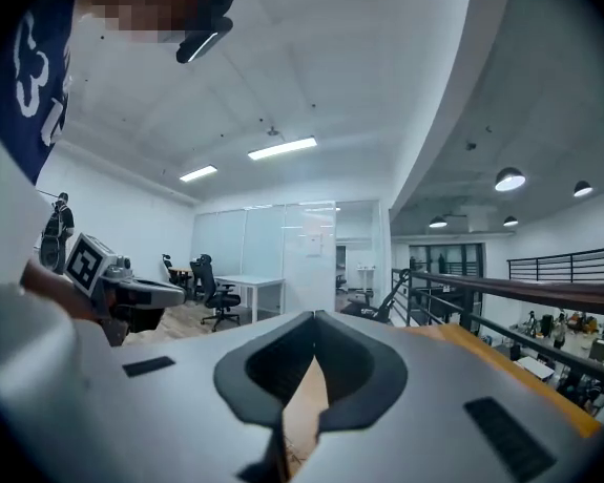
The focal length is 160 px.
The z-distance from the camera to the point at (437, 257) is 14.6 feet.
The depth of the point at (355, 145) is 9.9 feet.
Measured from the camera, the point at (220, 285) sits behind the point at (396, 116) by 3.6 feet.
